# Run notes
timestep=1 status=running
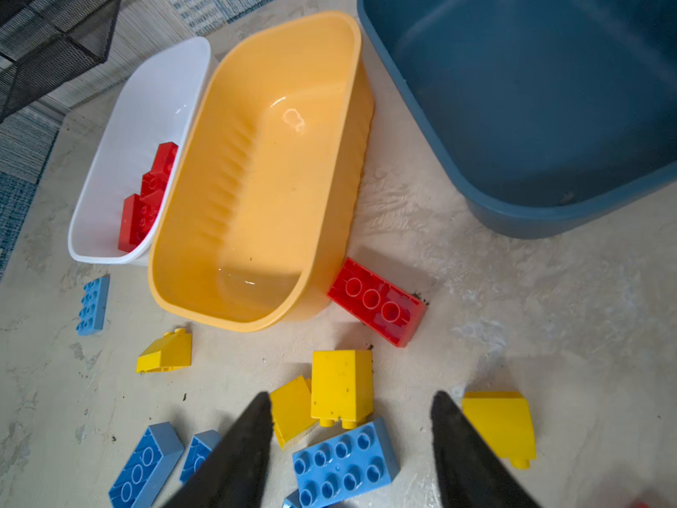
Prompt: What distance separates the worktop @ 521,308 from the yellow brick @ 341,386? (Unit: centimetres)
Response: ~12.2 cm

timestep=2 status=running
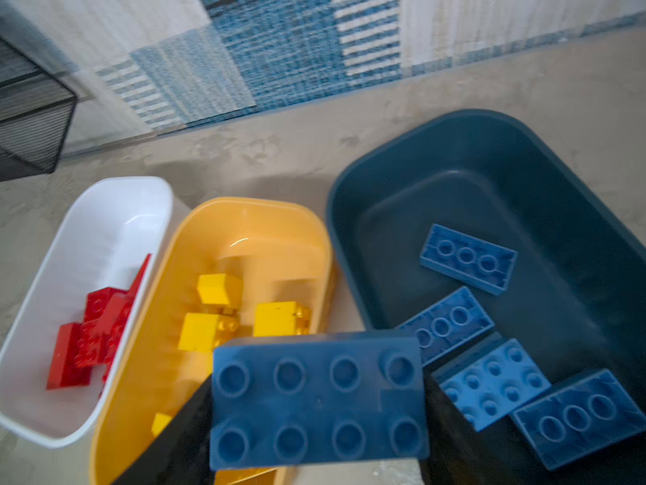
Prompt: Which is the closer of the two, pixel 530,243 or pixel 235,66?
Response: pixel 530,243

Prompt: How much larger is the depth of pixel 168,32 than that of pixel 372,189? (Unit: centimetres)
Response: ~6.1 cm

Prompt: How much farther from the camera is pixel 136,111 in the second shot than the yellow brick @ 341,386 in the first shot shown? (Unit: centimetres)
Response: 24.3 cm

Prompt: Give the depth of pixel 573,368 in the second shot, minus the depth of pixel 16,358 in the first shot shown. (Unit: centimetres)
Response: -24.3 cm

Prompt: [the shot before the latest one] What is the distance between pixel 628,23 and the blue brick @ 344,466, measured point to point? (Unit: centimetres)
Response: ~32.9 cm

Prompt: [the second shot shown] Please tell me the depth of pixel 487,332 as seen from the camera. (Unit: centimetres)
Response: ~22.2 cm

